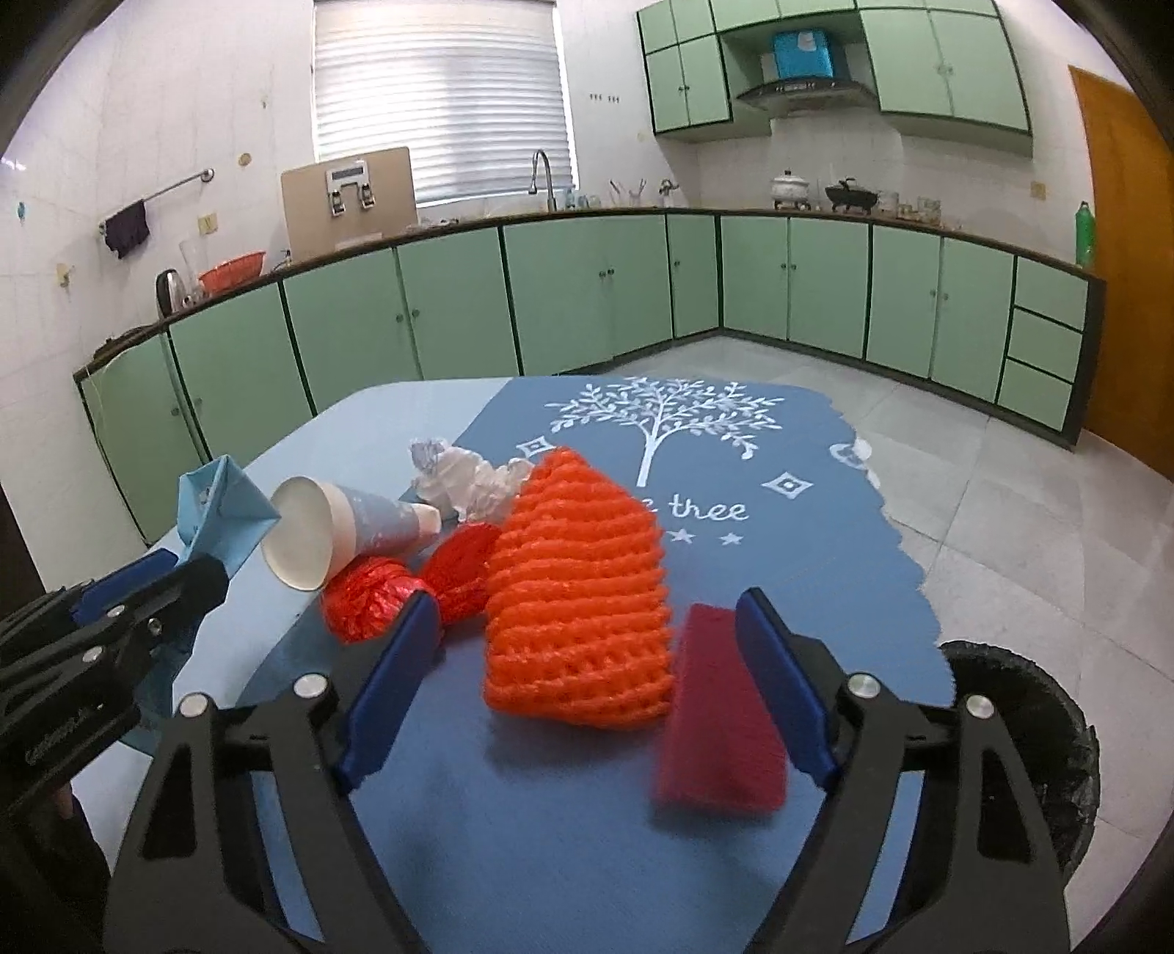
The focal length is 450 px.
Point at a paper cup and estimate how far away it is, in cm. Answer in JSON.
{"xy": [323, 529], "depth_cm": 16.9}
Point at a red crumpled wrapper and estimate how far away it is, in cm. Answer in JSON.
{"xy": [367, 606], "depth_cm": 16.4}
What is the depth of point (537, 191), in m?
1.830
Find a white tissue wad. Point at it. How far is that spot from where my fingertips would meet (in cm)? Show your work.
Where the fingertips would meet: at (593, 603), depth ≈ 12.9 cm
White tissue wad: at (463, 481), depth ≈ 25.7 cm
Ahead = object depth − fingertip depth = 25.7 − 12.9 = 12.8 cm
Right of the fingertips ≈ -7.5 cm
Down from the fingertips ≈ -3.5 cm
Straight-line distance = √(ahead² + right² + down²) = √(12.8² + (-7.5)² + (-3.5)²) = 15.2 cm
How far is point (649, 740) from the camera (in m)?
0.143
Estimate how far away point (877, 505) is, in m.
0.241
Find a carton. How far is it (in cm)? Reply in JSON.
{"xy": [221, 500], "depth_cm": 12.0}
